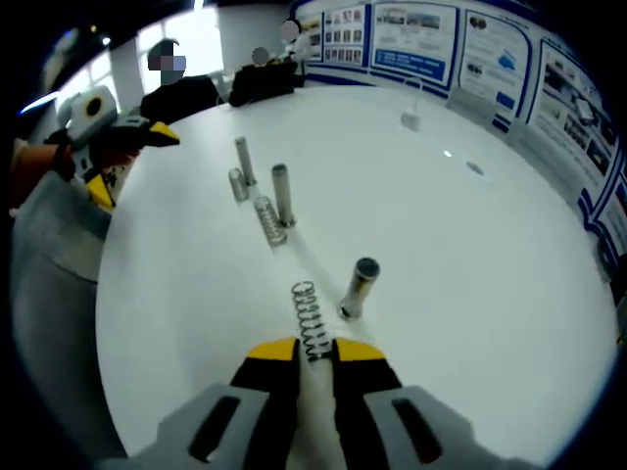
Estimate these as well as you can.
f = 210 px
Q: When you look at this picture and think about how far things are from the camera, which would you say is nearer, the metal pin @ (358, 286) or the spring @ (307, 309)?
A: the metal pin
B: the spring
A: A
